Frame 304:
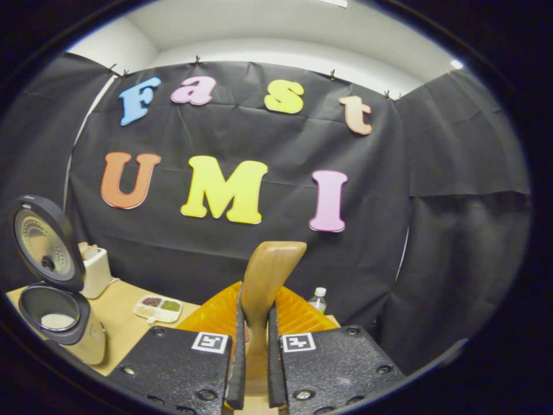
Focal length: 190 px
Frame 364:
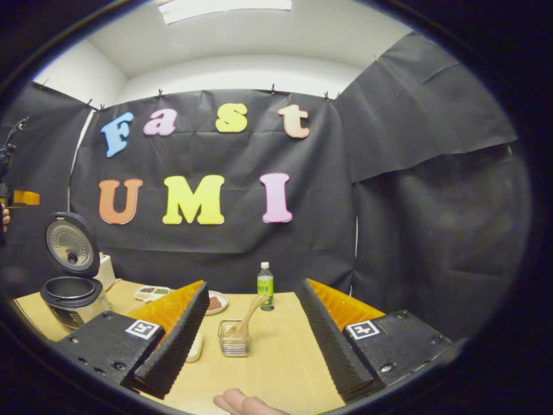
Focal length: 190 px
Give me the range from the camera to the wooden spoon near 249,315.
423 millimetres or so.

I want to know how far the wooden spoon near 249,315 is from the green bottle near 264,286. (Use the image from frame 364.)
Approximately 248 millimetres.

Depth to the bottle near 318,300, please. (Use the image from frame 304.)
The depth is 478 millimetres.

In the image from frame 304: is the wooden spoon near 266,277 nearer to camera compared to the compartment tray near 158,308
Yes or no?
yes

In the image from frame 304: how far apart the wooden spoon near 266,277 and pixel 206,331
That's roughly 48 millimetres.

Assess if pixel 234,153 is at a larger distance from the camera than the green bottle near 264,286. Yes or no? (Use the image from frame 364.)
yes

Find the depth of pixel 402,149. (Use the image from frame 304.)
Its depth is about 828 millimetres.

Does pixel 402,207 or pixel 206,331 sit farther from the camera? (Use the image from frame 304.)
I'd go with pixel 402,207.

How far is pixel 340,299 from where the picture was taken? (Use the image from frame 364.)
The camera is 110 millimetres from pixel 340,299.

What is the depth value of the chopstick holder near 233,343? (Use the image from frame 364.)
Around 344 millimetres.

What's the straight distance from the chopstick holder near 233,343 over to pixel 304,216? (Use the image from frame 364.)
approx 836 millimetres

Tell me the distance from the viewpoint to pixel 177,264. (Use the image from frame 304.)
I'd say 714 millimetres.

